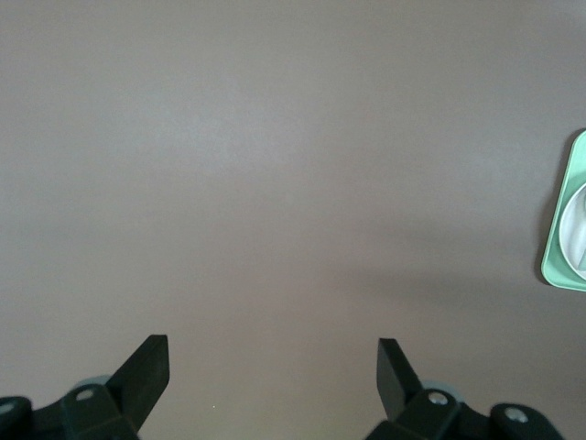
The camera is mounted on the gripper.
In this image, the depth of pixel 70,257 is roughly 667 mm.
A straight line from pixel 563,419 to pixel 70,257 would be 948 mm long.
In the real scene, pixel 371,251 and pixel 525,41 are separated by 414 mm, point to point.
Pixel 371,251 sits 620 mm from the camera.
From the lens, pixel 41,23 is about 615 mm away.
From the lens, pixel 525,41 is about 558 mm away.
As the crow flies, pixel 431,67 to pixel 245,25 is 315 mm.
